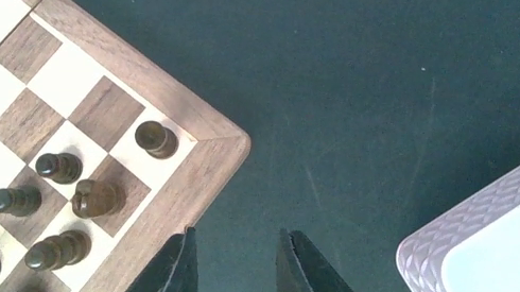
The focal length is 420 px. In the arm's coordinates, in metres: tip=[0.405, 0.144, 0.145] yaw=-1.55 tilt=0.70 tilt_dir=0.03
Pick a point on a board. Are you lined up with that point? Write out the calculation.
Board: pixel (6, 75)
Going straight down, the gripper lands at: (236, 232)
Error right in the image ≈ -0.125 m
Error up in the image ≈ 0.082 m
Image right, in the arm's axes = (cos(yaw), sin(yaw)) = (cos(-1.55), sin(-1.55)) = (0.021, -1.000)
Image up, in the arm's axes = (-sin(yaw), cos(yaw)) = (1.000, 0.021)
Move = error right × image right + error up × image up = -0.125 × (0.021, -1.000) + 0.082 × (1.000, 0.021) = (0.079, 0.127) m
New position = tip + move = (0.405, 0.144) + (0.079, 0.127) = (0.484, 0.271) m
Length of the move = √(0.079² + 0.127²) = 0.150 m
Lined up (within 0.02 m)? 0.150 ≥ 0.02, so no
